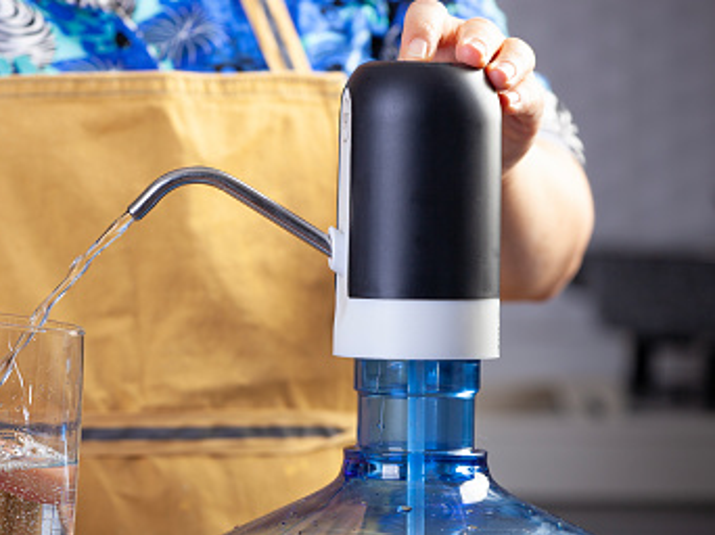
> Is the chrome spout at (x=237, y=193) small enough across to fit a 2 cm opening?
yes
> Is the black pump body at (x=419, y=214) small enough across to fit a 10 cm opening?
yes
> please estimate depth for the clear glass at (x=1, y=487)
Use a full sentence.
The scene depth at the clear glass at (x=1, y=487) is 92.8 cm.
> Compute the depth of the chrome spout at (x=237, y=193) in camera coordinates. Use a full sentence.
Along the camera's viewing axis, the chrome spout at (x=237, y=193) is 86.6 cm out.
